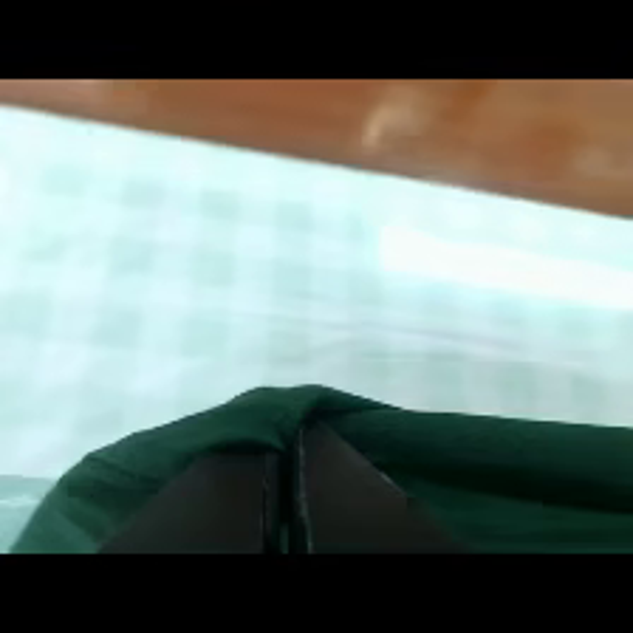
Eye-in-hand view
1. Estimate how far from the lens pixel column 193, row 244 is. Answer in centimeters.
65.0 centimeters
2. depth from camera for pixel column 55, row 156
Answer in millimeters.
654 millimeters
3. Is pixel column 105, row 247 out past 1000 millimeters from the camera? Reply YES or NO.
NO
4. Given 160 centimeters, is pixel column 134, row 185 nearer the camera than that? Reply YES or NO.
YES
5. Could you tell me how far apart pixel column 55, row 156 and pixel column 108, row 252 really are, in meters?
0.121 meters
